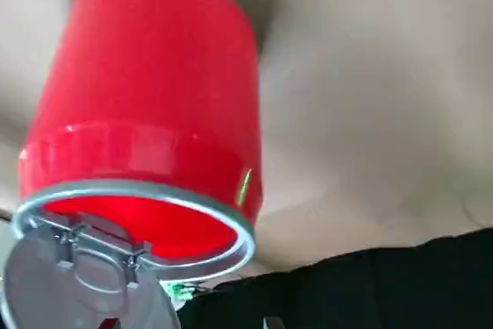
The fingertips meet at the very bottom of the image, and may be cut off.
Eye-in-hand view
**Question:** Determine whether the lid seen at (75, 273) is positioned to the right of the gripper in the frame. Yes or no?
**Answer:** no

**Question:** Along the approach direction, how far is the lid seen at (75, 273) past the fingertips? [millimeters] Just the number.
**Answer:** 67

